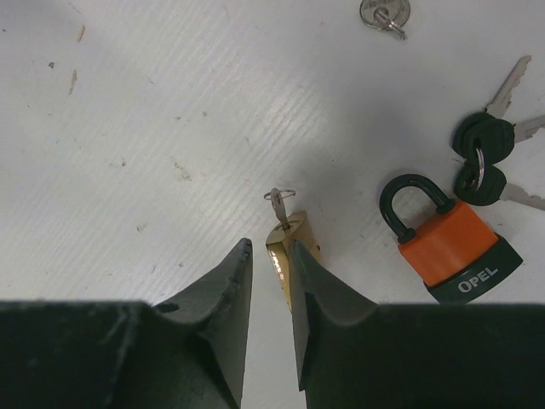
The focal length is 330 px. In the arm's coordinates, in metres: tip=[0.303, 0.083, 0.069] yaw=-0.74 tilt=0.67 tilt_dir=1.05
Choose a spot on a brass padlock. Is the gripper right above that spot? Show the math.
Brass padlock: pixel (294, 227)
Where the gripper would land: (273, 240)
Error right in the picture ≈ 0.009 m
Error up in the picture ≈ 0.004 m
Picture right, in the arm's axes = (cos(yaw), sin(yaw)) = (cos(-0.74), sin(-0.74)) = (0.738, -0.674)
Picture up, in the arm's axes = (-sin(yaw), cos(yaw)) = (0.674, 0.738)
Move = error right × picture right + error up × picture up = 0.009 × (0.738, -0.674) + 0.004 × (0.674, 0.738) = (0.009, -0.003) m
Goal = tip + move = (0.303, 0.083) + (0.009, -0.003) = (0.312, 0.080) m
Length of the move = √(0.009² + (-0.003)²) = 0.009 m
Lined up (within 0.02 m)? 0.009 < 0.02, so yes
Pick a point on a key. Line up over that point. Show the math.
Key: pixel (495, 189)
Where the gripper would land: (273, 240)
Error right in the picture ≈ 0.110 m
Error up in the picture ≈ 0.022 m
Picture right, in the arm's axes = (cos(yaw), sin(yaw)) = (cos(-0.74), sin(-0.74)) = (0.738, -0.674)
Picture up, in the arm's axes = (-sin(yaw), cos(yaw)) = (0.674, 0.738)
Move = error right × picture right + error up × picture up = 0.110 × (0.738, -0.674) + 0.022 × (0.674, 0.738) = (0.096, -0.058) m
Goal = tip + move = (0.303, 0.083) + (0.096, -0.058) = (0.399, 0.025) m
Length of the move = √(0.096² + (-0.058)²) = 0.112 m
Already lined up (within 0.02 m)? 0.112 ≥ 0.02, so no
